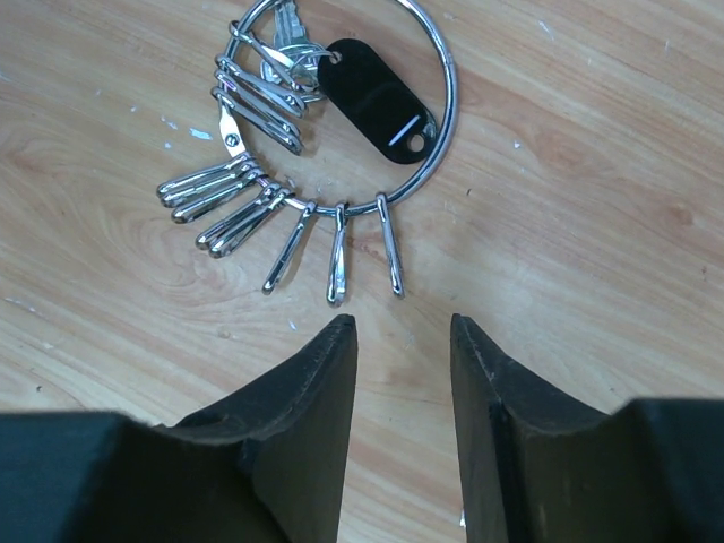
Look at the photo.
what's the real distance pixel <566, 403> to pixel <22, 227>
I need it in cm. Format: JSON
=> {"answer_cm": 21.1}
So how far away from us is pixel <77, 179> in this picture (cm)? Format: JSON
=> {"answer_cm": 19.4}
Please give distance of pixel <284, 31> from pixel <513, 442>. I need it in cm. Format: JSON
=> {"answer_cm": 16.2}
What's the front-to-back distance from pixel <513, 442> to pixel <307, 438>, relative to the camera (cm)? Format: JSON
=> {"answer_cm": 2.1}
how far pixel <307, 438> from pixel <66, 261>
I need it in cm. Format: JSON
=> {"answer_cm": 16.4}
